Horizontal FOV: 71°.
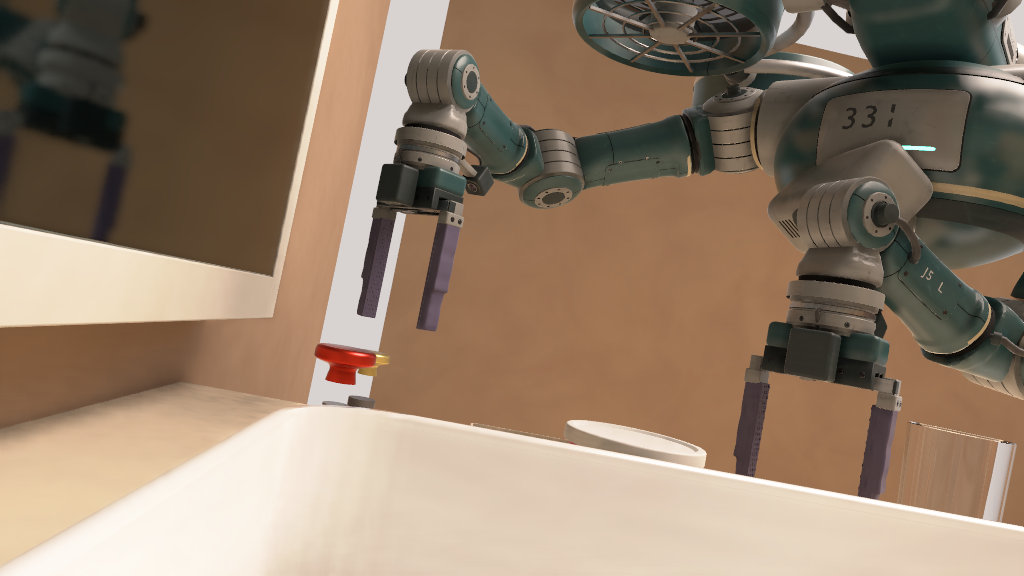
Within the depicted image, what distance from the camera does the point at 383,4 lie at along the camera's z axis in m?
1.695

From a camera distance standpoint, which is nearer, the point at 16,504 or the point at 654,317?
the point at 16,504

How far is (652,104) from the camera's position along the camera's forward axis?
3.553m

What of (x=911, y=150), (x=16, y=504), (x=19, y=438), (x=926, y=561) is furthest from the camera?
(x=911, y=150)

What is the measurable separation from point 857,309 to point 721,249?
3.127 meters

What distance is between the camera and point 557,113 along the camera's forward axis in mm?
3511

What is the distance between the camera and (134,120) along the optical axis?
45.0cm

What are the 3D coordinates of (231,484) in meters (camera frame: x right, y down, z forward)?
(-0.082, 0.057, 0.212)

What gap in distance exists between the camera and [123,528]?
138 millimetres

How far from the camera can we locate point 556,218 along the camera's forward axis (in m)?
3.494

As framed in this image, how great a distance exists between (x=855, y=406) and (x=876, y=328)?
10.968ft

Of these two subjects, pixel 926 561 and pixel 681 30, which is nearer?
pixel 926 561

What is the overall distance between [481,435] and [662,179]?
11.009 ft

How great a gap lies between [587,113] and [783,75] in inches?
102.78

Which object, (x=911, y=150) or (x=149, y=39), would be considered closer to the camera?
(x=149, y=39)

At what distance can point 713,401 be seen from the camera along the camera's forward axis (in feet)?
11.587

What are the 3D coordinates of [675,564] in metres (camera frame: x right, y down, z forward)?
(0.076, 0.128, 0.336)

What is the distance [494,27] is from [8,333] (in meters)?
3.280

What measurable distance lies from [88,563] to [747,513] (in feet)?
0.946

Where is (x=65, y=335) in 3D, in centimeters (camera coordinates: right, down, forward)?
(-35.0, 3.7, 56.7)

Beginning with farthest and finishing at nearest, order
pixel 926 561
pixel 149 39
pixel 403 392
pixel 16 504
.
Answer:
pixel 403 392
pixel 149 39
pixel 16 504
pixel 926 561

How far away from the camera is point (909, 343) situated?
3.627 meters

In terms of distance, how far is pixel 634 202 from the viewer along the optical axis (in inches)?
138.97
